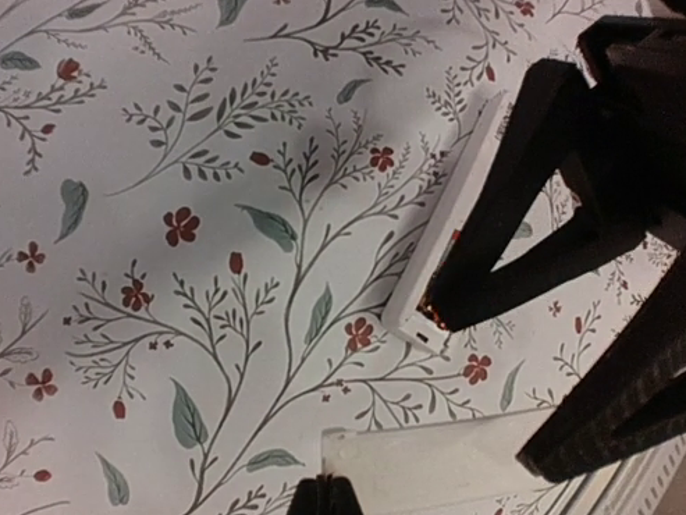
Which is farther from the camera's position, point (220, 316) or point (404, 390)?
point (404, 390)

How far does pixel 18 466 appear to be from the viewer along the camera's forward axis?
0.525 ft

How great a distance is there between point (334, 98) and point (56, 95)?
135 millimetres

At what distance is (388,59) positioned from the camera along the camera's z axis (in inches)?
9.60

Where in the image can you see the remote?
[445, 241]

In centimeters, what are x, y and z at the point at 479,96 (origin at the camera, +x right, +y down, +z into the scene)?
(8.2, -9.6, 26.5)

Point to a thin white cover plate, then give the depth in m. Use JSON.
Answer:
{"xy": [439, 462], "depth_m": 0.095}

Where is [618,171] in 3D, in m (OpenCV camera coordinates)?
(0.085, -0.026, 0.128)

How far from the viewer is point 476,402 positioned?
246 mm

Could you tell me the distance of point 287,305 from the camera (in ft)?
0.696

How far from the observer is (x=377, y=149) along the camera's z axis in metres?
0.236

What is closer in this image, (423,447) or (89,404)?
(423,447)

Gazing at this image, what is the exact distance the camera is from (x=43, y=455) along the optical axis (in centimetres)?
16.5

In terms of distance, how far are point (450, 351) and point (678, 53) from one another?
0.607 ft

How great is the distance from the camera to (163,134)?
0.198 meters

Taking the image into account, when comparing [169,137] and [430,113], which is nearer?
[169,137]

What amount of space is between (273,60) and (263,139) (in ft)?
0.141

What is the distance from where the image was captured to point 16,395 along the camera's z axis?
164 millimetres

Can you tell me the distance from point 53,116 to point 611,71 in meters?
0.218
